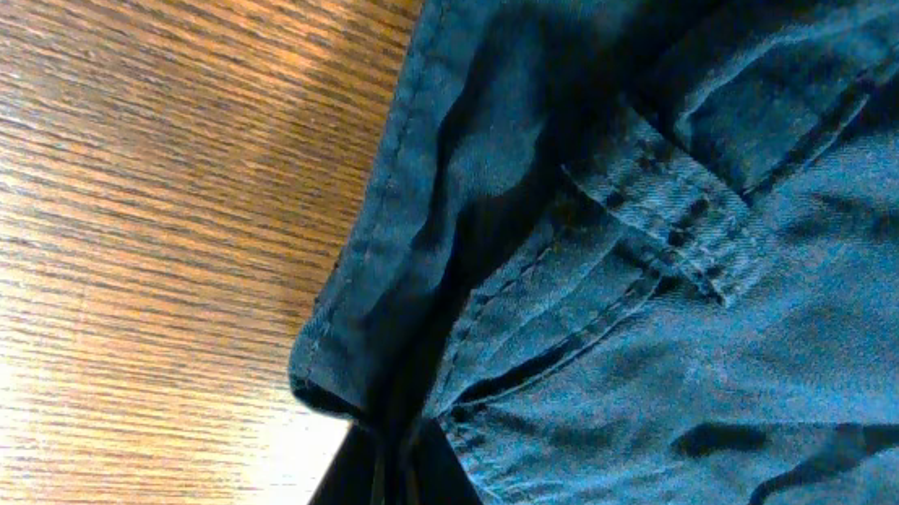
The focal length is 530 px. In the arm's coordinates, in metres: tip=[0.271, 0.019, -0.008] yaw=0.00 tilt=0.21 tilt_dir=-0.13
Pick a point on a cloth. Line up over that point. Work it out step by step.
Cloth: at (606, 346)
Spot straight below the gripper: (389, 411)
Offset right in the image ≈ 0.038 m
Offset up in the image ≈ 0.014 m
Image right, in the arm's axes = (cos(yaw), sin(yaw)) = (cos(0.00), sin(0.00)) = (1.000, 0.000)
Image up, in the arm's axes = (-sin(yaw), cos(yaw)) = (0.000, 1.000)
Move = offset right × image right + offset up × image up = 0.038 × (1.000, 0.000) + 0.014 × (0.000, 1.000) = (0.038, 0.014) m
Goal = tip + move = (0.271, 0.019) + (0.038, 0.014) = (0.309, 0.033) m
Distance to move = √(0.038² + 0.014²) = 0.040 m
Lined up to begin with (within 0.02 m)? 0.040 ≥ 0.02, so no
